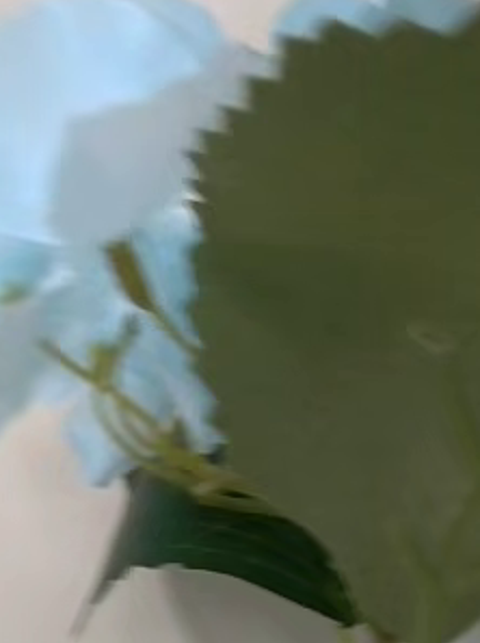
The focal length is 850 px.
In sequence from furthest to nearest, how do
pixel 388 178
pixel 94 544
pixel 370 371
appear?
pixel 94 544, pixel 370 371, pixel 388 178

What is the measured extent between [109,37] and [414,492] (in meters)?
0.068

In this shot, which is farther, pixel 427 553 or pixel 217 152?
pixel 427 553

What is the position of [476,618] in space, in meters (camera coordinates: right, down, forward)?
(0.035, 0.044, 0.119)

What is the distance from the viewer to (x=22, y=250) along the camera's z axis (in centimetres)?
11.8

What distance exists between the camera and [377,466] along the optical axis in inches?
4.27

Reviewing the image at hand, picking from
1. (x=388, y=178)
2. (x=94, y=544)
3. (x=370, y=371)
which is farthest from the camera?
(x=94, y=544)

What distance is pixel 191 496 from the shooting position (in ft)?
0.483

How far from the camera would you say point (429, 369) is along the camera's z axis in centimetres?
9.9

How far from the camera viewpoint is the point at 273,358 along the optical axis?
0.338ft

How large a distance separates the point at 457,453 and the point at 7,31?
2.95 inches

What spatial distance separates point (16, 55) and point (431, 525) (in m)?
0.079

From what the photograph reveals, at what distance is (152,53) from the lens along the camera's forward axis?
10.9cm

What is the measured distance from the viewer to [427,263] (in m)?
0.086

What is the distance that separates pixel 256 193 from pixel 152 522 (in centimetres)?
8.2

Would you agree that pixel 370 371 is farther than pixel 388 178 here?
Yes

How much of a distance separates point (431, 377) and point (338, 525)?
2.6cm

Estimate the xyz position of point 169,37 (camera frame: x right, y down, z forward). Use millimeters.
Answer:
(-8, -33, 109)

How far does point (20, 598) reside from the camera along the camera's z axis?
0.251 m

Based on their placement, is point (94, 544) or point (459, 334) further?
point (94, 544)

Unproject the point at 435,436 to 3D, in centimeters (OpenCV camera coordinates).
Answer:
(2.4, 1.4, 10.5)

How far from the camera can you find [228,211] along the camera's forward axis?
8.9 cm

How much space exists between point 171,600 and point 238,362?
13.0cm
